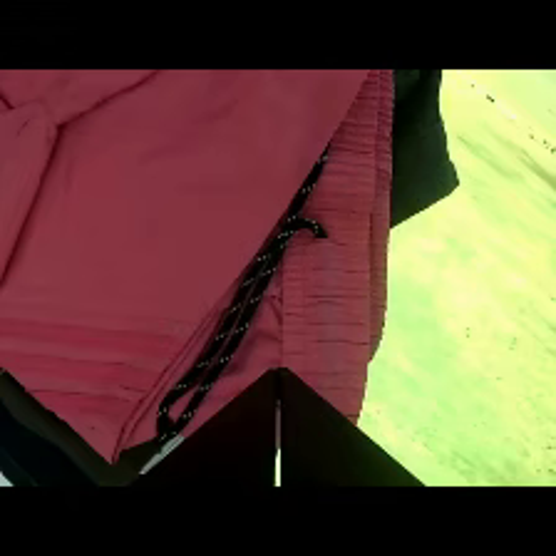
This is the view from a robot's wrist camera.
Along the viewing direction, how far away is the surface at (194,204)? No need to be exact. It's roughly 32 centimeters from the lens.
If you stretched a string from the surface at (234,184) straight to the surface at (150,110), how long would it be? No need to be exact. ~6 centimeters
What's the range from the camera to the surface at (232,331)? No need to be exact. Approximately 31 centimeters.
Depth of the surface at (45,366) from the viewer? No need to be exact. Roughly 35 centimeters from the viewpoint.
